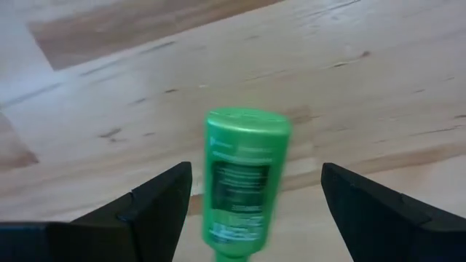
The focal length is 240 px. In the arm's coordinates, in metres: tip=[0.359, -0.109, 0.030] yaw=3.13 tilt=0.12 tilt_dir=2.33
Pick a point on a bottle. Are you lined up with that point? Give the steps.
Bottle: pixel (248, 132)
Spot straight below the gripper: (256, 174)
Gap right in the picture ≈ -0.004 m
Gap up in the picture ≈ 0.024 m
Picture right, in the arm's axes = (cos(yaw), sin(yaw)) = (cos(3.13), sin(3.13)) = (-1.000, 0.012)
Picture up, in the arm's axes = (-sin(yaw), cos(yaw)) = (-0.012, -1.000)
Move = gap right * picture right + gap up * picture up = -0.004 * (-1.000, 0.012) + 0.024 * (-0.012, -1.000) = (0.004, -0.024) m
New position = tip + move = (0.359, -0.109) + (0.004, -0.024) = (0.363, -0.133) m
Length of the move = sqrt(0.004^2 + (-0.024)^2) = 0.024 m
Lined up (within 0.02 m)? 0.024 >= 0.02, so no
